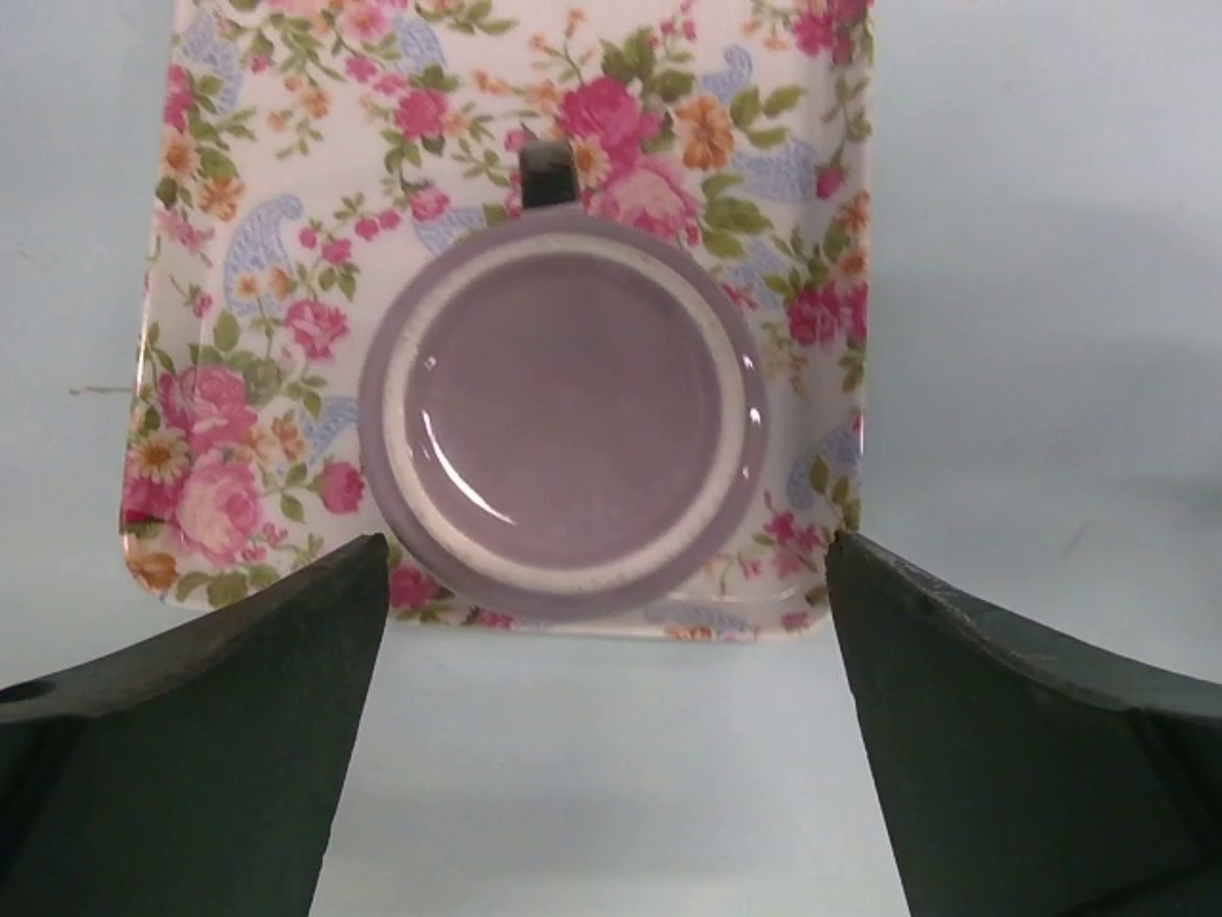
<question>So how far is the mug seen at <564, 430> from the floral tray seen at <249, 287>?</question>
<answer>14.0 cm</answer>
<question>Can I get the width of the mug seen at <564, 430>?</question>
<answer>7.9 cm</answer>
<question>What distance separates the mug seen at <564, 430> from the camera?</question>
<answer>14.7 cm</answer>
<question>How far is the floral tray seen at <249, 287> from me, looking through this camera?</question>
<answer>22.9 cm</answer>
